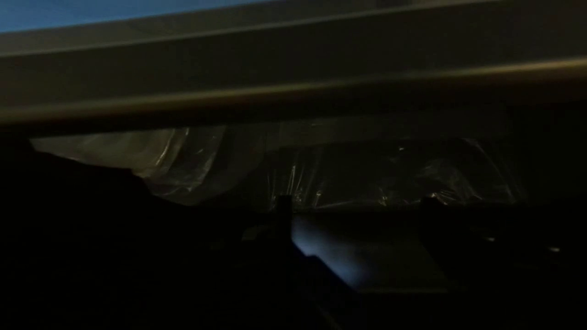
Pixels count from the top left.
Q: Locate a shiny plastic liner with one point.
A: (183, 165)
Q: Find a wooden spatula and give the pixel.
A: Wooden spatula not found.
